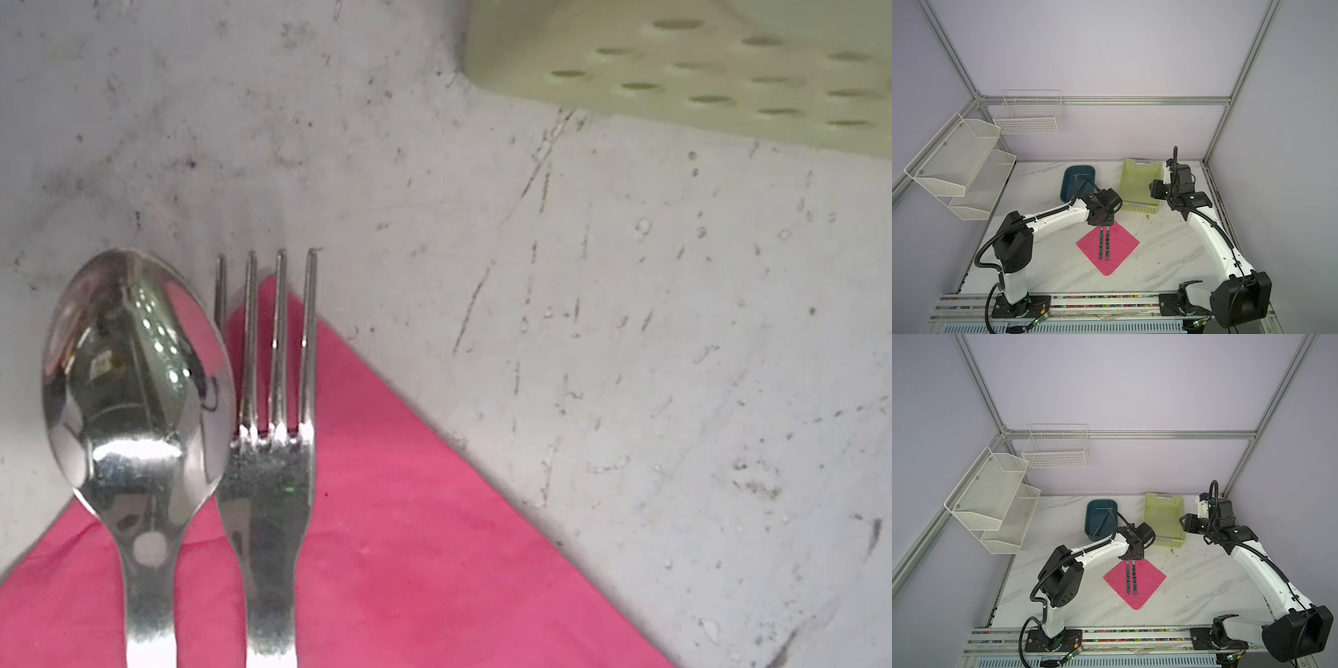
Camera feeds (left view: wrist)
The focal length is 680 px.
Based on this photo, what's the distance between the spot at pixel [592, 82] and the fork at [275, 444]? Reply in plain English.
The distance is about 4 in.
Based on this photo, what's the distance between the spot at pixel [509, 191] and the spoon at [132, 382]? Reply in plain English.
The distance is about 4 in.
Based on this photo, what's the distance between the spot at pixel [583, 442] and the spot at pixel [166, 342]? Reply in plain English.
The distance is about 4 in.
